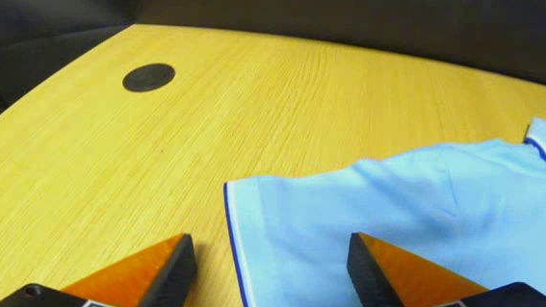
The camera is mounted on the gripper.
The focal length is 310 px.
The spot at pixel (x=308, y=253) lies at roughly 5.6 inches from the camera.
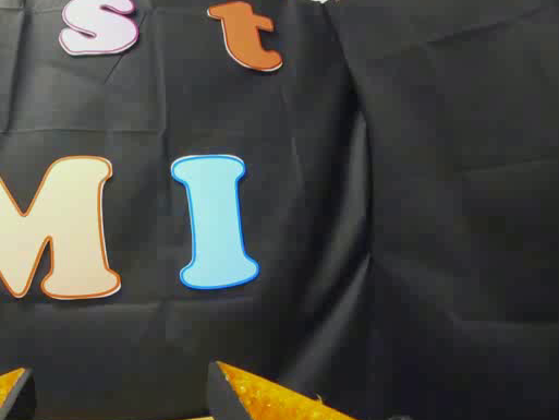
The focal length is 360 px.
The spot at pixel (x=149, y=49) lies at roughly 28.6 inches from the camera.
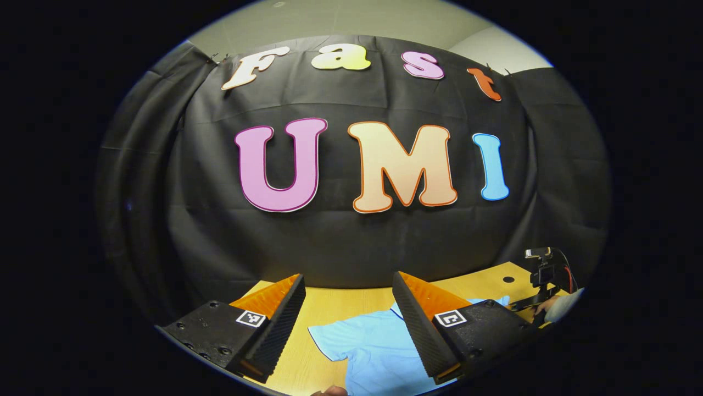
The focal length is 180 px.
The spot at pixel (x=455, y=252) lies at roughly 19.5 inches from the camera.
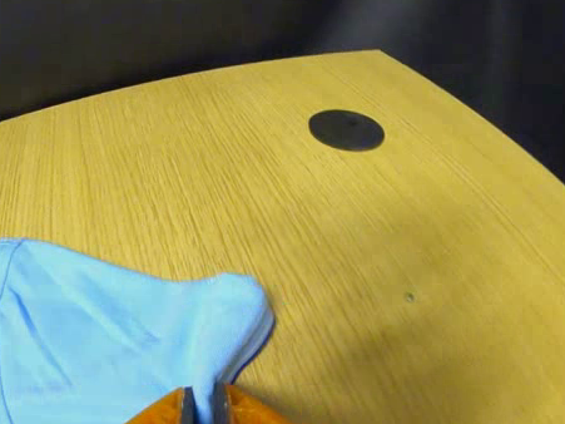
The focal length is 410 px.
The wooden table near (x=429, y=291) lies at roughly 7.3 inches from the camera.
